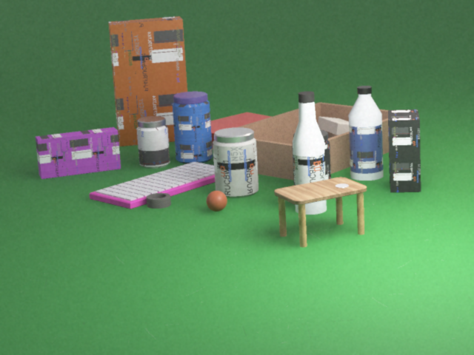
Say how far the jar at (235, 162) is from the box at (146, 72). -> ~1.9 ft
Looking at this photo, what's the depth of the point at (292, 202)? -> ~6.9 ft
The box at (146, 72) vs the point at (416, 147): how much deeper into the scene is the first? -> ~1.7 ft
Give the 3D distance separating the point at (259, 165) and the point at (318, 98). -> ~2.6 ft
